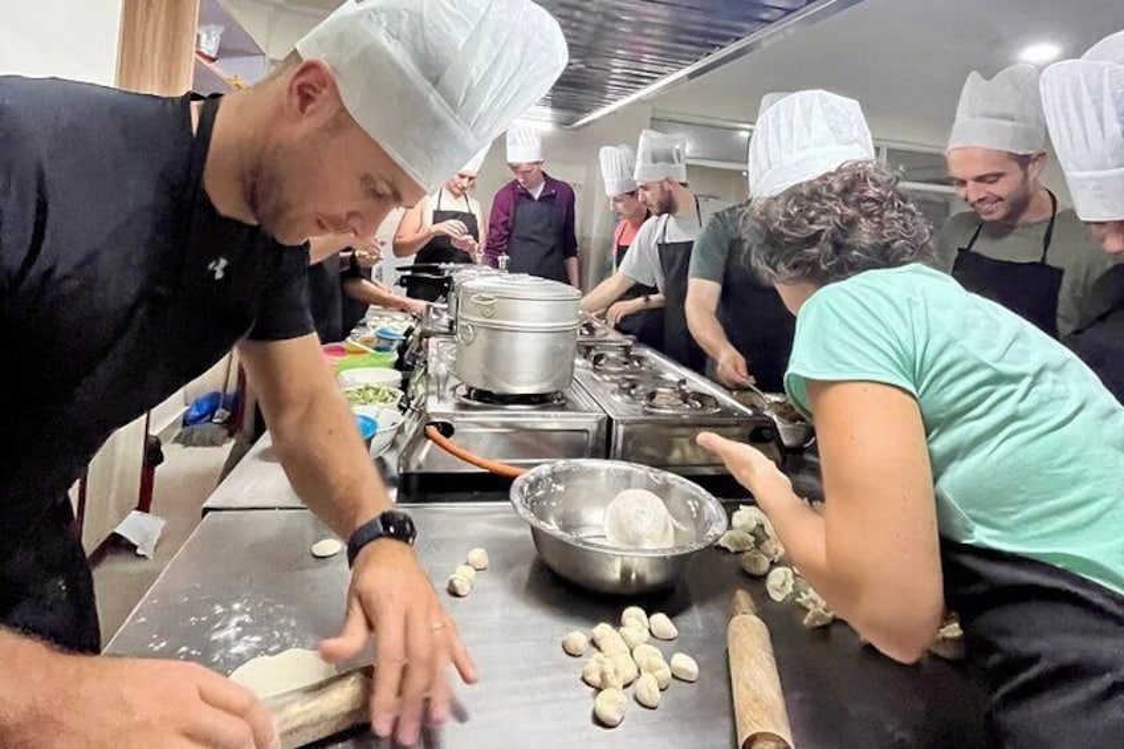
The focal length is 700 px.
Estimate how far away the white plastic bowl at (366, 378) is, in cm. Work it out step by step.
Endpoints: (338, 377), (402, 377)
Actual size ≈ 14.0 cm
Size in pixels = 402 - 338 = 64 px
Depth = focal length * actual size / size in pixels = 700 * 14.0 / 64 = 153.1 cm
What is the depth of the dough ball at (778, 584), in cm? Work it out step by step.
Endpoints: (780, 566), (780, 602)
Actual size ≈ 4.3 cm
Size in pixels = 602 - 566 = 36 px
Depth = focal length * actual size / size in pixels = 700 * 4.3 / 36 = 83.6 cm
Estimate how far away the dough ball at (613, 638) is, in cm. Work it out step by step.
Endpoints: (599, 623), (620, 653)
Actual size ≈ 3.7 cm
Size in pixels = sqrt((620 - 599)^2 + (653 - 623)^2) = 37 px
Depth = focal length * actual size / size in pixels = 700 * 3.7 / 37 = 70.0 cm
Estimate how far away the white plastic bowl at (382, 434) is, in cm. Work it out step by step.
Endpoints: (378, 404), (378, 456)
Actual size ≈ 8.6 cm
Size in pixels = 456 - 404 = 52 px
Depth = focal length * actual size / size in pixels = 700 * 8.6 / 52 = 115.8 cm
